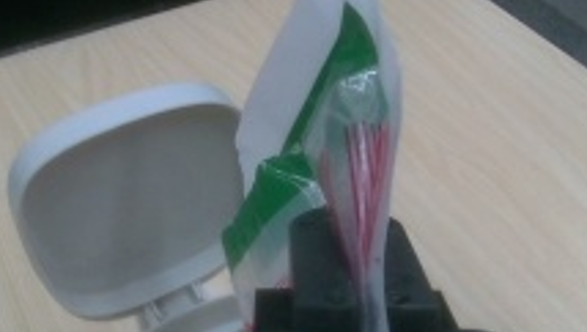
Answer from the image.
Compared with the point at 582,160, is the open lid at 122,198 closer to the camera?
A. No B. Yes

B.

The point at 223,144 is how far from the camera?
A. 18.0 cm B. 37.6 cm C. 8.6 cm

A.

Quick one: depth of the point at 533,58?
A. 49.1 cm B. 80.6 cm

A.

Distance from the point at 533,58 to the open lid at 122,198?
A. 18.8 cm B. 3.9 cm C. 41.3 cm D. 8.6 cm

C.

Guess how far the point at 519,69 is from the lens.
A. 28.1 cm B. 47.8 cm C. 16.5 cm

B.

